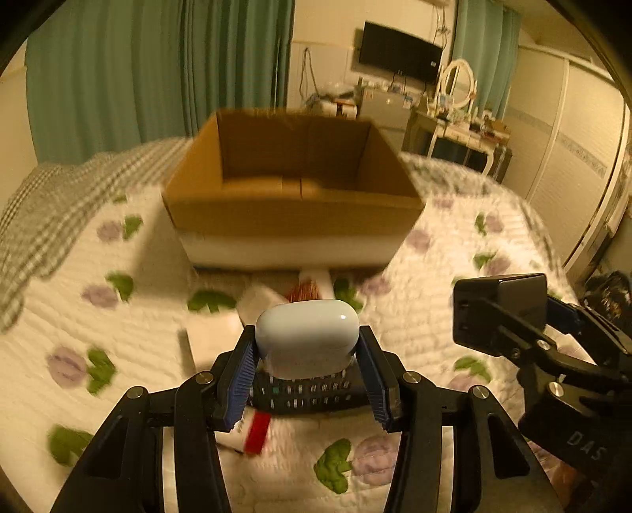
Q1. Say the depth of the red-capped white bottle near [253, 428].
A1. around 138 millimeters

Q2. For the black remote near [308, 391] and the pale blue rounded case near [307, 334], whose distance to the camera is larger?
A2. the black remote

Q3. From where this photo was taken, how far away is the spot at [270, 196]?
A3. around 163 millimeters

Q4. Give an estimate of the distance between the red-capped white bottle near [253, 428] and the quilted bed near [119, 324].
A4. around 156 millimeters

Q5. Is the spot at [315, 256] or is the cardboard box near [292, 212] the farther one from the camera?
A5. the spot at [315, 256]

Q6. In this photo, does the quilted bed near [119, 324] lie less than 100 millimeters from the point the shot was taken from?
A6. nope

Q7. Please tell me the depth of the spot at [356, 390] as seen from the camera.
A7. around 183 millimeters

